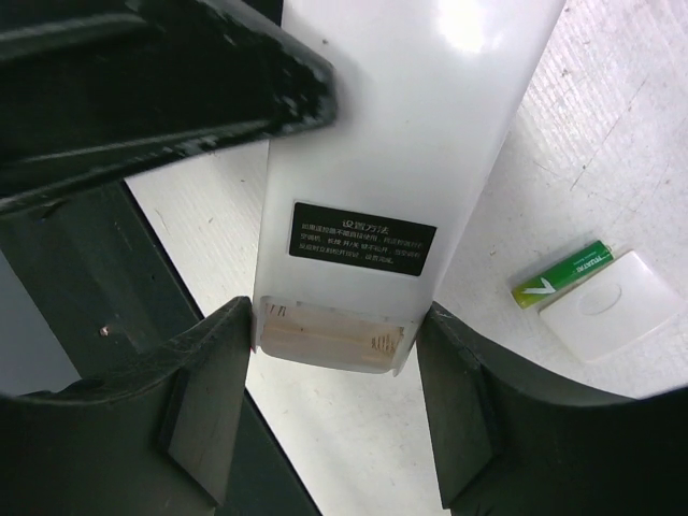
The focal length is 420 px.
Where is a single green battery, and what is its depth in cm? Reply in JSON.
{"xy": [561, 273], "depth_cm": 18.2}
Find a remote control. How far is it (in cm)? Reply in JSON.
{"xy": [398, 140], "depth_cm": 9.7}
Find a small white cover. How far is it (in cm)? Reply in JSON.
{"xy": [605, 306], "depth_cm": 18.3}
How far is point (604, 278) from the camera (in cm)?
18.1
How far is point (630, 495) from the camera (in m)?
0.047
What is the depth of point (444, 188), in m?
0.103
